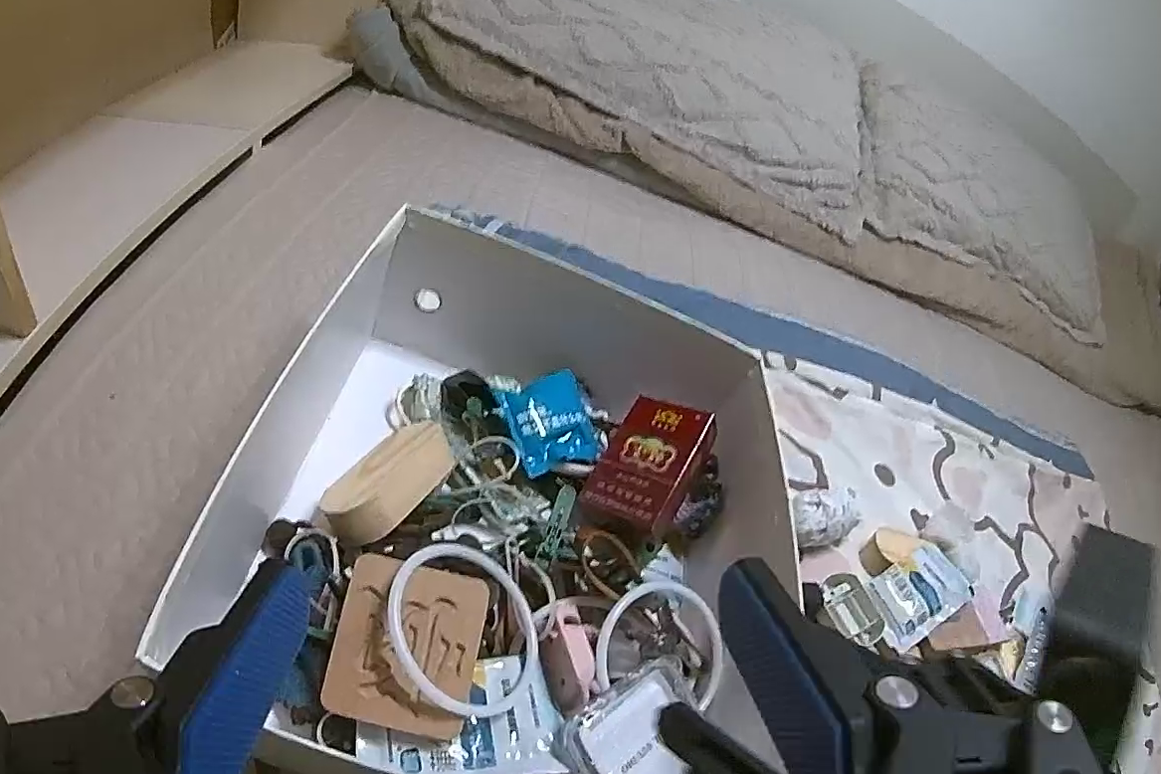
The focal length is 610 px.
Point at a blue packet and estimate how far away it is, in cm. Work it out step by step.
Position in the image: (550, 421)
Endpoints: (535, 378), (563, 466)
Size in pixels = sqrt((563 - 535)**2 + (466 - 378)**2) = 92 px
Real size ~ 6.0 cm
Distance from the camera = focal length * real size / size in pixels = 610 * 6.0 / 92 = 39.8 cm
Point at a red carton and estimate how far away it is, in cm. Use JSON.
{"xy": [650, 466], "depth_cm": 35.5}
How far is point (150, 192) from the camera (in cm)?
46.5
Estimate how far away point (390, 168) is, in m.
0.63
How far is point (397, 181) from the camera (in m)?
0.62
